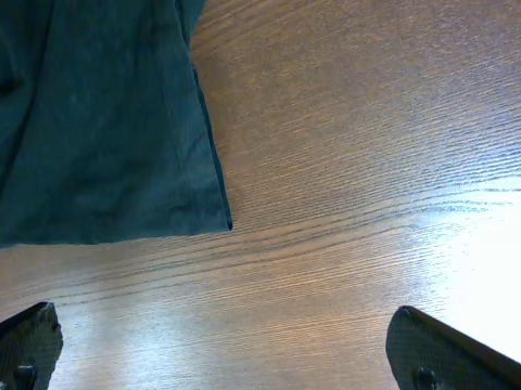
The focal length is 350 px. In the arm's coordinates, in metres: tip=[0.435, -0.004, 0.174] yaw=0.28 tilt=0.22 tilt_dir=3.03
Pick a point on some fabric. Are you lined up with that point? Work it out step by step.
Fabric: at (47, 145)
Spot straight below the gripper: (274, 160)
Offset right in the image ≈ -0.187 m
Offset up in the image ≈ 0.003 m
Image right, in the arm's axes = (cos(yaw), sin(yaw)) = (cos(0.28), sin(0.28)) = (0.961, 0.276)
Image up, in the arm's axes = (-sin(yaw), cos(yaw)) = (-0.276, 0.961)
Move = offset right × image right + offset up × image up = -0.187 × (0.961, 0.276) + 0.003 × (-0.276, 0.961) = (-0.181, -0.049) m
Target = tip + move = (0.435, -0.004) + (-0.181, -0.049) = (0.254, -0.053) m
Length of the move = √((-0.181)² + (-0.049)²) = 0.188 m
Lined up (within 0.02 m)? 0.188 ≥ 0.02, so no
